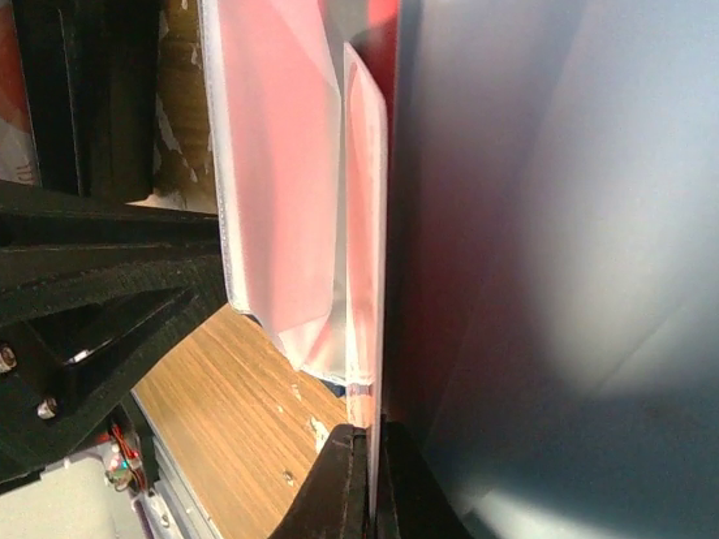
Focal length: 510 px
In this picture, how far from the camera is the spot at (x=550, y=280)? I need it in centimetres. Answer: about 7.5 cm
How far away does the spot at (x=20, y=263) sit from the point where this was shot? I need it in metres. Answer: about 0.121 m
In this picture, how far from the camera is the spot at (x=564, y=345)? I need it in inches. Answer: about 3.0 in
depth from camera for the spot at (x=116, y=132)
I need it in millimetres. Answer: about 187 mm
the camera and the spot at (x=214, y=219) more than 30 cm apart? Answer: no
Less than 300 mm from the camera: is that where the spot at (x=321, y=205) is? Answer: yes
